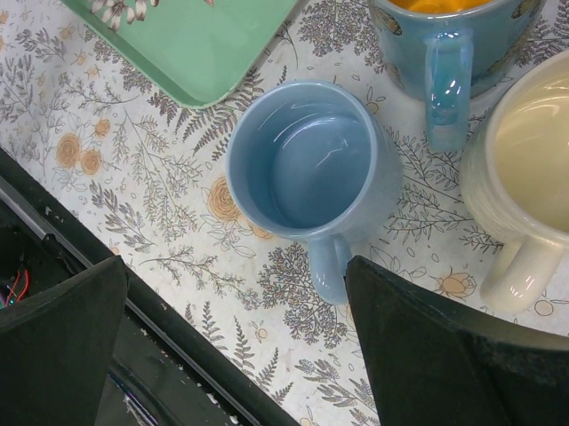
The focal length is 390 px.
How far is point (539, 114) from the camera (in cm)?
23.2
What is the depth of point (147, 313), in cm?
37.4
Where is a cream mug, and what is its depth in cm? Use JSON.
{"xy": [536, 161], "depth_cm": 23.3}
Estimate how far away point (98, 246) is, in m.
0.405
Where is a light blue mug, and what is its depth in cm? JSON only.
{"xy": [313, 164], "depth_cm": 29.6}
